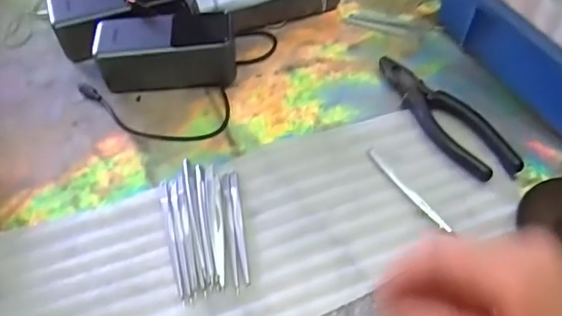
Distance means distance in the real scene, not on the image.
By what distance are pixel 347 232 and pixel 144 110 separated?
230 millimetres

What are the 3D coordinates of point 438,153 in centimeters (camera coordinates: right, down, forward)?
(14.1, -0.4, 45.2)

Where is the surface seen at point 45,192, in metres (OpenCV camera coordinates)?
(-0.207, 0.030, 0.441)

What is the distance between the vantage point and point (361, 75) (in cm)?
51.5

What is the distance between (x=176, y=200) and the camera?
42.6 centimetres

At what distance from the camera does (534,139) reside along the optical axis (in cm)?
47.2

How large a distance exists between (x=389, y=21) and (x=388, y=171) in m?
0.20

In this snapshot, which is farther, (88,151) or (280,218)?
(88,151)

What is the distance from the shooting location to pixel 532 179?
44.5 centimetres

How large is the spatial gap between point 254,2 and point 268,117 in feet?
0.44

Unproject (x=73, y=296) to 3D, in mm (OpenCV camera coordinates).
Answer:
(-158, 105, 382)

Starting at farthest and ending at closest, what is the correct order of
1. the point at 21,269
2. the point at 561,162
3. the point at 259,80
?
1. the point at 259,80
2. the point at 561,162
3. the point at 21,269

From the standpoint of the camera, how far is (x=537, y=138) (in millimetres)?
471

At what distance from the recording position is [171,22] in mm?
487

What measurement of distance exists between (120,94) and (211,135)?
0.355ft

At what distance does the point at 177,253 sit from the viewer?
0.40 meters

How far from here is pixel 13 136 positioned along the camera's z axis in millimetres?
483

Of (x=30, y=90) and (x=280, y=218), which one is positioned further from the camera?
(x=30, y=90)

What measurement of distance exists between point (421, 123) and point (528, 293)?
0.956ft

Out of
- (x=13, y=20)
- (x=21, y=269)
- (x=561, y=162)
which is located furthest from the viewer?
(x=13, y=20)

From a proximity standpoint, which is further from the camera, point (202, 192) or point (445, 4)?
point (445, 4)

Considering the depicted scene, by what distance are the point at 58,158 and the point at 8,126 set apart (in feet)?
0.24

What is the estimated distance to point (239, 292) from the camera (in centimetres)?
38.4
